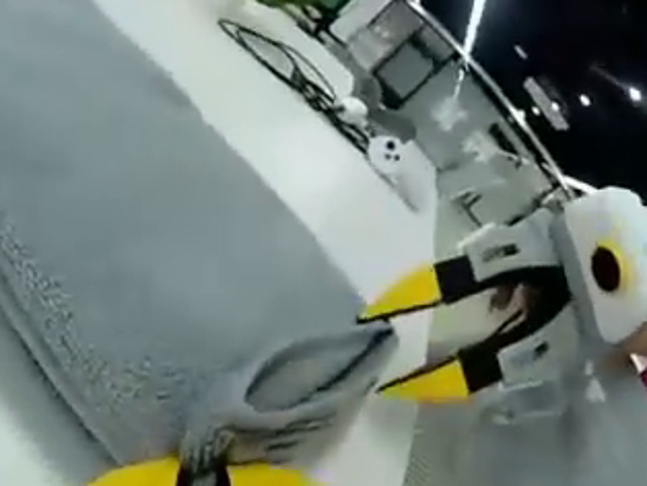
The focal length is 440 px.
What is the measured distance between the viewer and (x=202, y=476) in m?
0.105

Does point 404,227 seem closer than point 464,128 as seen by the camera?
Yes

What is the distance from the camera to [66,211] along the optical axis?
13.2cm

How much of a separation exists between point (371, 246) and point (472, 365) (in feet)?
0.662

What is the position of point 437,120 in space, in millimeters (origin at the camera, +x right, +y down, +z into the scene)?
(1746, -1777, 6145)

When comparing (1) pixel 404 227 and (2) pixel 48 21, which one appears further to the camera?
(1) pixel 404 227

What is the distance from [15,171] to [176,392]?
95 mm

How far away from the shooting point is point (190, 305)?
0.504ft

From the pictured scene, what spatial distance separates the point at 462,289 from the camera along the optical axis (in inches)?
9.08

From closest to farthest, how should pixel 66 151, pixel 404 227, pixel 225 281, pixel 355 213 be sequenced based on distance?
pixel 66 151 → pixel 225 281 → pixel 355 213 → pixel 404 227

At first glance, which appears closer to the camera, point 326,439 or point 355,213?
point 326,439

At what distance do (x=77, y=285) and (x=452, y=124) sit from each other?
6552 millimetres

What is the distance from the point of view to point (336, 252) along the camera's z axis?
1.081ft

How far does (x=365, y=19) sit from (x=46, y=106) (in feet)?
21.763

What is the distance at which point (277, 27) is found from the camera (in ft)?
3.409

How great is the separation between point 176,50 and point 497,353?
36.0 cm

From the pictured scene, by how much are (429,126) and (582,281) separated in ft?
21.027

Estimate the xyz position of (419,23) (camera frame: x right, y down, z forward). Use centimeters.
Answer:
(157.4, -319.3, 581.3)

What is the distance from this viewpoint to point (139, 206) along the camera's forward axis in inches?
6.41

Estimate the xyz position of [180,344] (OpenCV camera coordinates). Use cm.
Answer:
(-4.8, 3.5, 13.9)

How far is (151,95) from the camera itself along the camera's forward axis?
21.9 cm

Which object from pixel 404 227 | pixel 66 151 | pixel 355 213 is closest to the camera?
pixel 66 151

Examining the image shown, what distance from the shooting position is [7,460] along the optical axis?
0.078 metres
